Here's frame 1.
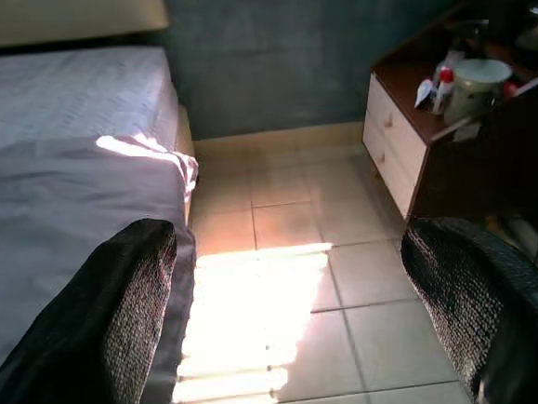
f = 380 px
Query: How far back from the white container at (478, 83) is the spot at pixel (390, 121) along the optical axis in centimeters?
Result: Something like 21.1 centimeters.
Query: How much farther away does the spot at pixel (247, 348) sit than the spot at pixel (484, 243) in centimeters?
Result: The spot at pixel (247, 348) sits 78.0 centimeters further back.
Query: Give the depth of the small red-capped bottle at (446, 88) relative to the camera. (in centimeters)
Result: The camera is 82.5 centimeters from the small red-capped bottle at (446, 88).
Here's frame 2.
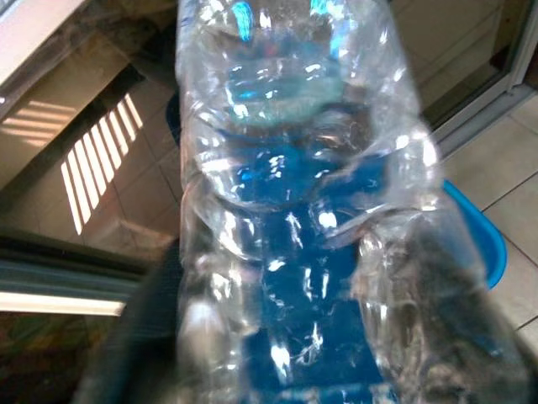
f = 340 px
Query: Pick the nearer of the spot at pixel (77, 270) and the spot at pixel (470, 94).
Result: Closer: the spot at pixel (77, 270)
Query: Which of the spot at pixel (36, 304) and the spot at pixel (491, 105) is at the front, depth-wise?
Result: The spot at pixel (36, 304).
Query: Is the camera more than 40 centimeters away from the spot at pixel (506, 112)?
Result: Yes.
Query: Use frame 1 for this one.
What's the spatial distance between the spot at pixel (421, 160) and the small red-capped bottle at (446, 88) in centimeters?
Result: 16.5 centimeters
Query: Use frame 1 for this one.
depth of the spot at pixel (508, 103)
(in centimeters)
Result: Estimated at 76.9 centimeters.
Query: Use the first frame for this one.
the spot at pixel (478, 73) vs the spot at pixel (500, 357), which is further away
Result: The spot at pixel (478, 73) lies farther out.
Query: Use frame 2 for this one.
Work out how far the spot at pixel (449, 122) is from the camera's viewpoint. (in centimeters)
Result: Somewhere near 79.5 centimeters.
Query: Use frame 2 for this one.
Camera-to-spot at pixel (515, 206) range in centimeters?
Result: 72.3 centimeters, roughly.
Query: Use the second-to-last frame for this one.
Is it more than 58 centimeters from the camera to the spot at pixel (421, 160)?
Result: Yes.
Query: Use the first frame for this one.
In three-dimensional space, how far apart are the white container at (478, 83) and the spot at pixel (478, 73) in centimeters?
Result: ~2.9 centimeters
